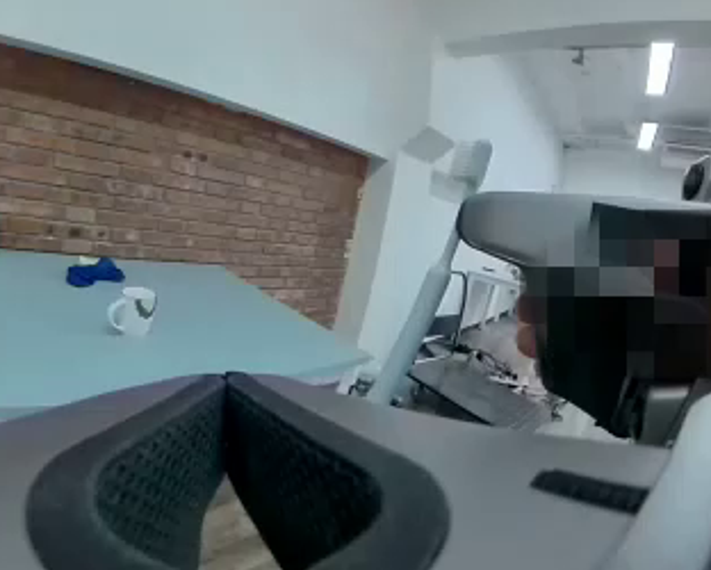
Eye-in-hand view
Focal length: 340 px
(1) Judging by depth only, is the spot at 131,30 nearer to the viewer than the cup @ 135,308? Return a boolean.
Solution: false
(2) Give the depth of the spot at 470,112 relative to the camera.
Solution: Maybe 2455mm.
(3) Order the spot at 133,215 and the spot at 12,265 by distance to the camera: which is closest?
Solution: That's the spot at 12,265.
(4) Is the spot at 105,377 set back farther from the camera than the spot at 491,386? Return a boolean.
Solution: false
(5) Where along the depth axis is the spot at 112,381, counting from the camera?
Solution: I'd say 495mm.
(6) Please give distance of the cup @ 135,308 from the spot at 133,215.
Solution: Around 650mm.
